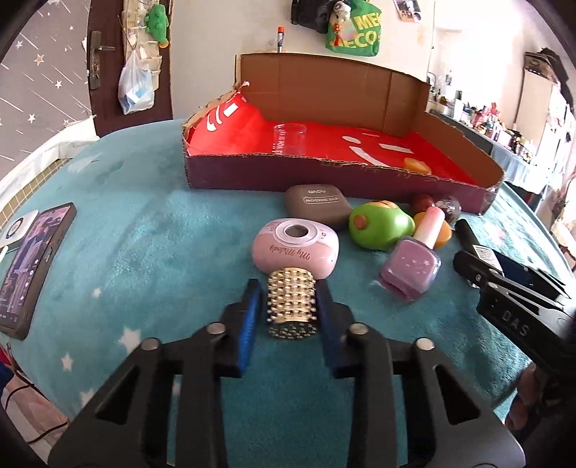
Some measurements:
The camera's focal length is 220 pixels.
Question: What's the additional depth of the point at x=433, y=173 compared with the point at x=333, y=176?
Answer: approx. 9.7 cm

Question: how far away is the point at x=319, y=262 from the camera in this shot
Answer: approx. 11.9 cm

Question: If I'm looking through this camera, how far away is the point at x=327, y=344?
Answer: approx. 7.7 cm

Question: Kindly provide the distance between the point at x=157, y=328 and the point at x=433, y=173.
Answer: approx. 37.6 cm

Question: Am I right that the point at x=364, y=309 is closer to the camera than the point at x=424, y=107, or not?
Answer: yes

